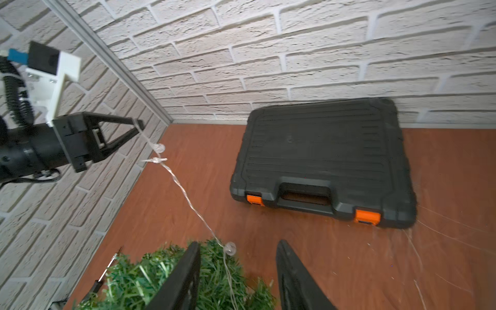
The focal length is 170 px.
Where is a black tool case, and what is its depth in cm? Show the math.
Location: (322, 150)
Edge pixels: (320, 214), (341, 99)
Apparent size = √((341 − 320)² + (214 − 99)²) = 117 px
Real size ≈ 27.2 cm
Depth = focal length × real size / apparent size = 170 × 27.2 / 117 = 39.5 cm
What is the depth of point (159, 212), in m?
0.577
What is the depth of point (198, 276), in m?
0.091
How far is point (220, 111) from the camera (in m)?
0.655
